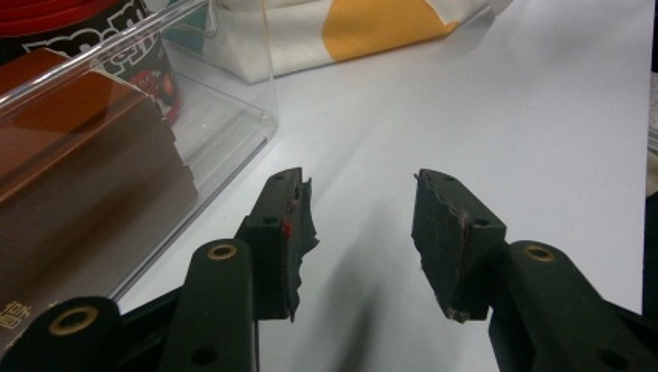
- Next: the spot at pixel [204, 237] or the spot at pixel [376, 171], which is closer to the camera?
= spot at pixel [204, 237]
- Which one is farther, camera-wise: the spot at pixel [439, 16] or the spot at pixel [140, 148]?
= spot at pixel [439, 16]
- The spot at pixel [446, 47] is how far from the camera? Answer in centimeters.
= 22.1
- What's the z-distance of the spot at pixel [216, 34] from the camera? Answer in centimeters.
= 10.8
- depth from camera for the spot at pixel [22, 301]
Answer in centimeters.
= 8.8
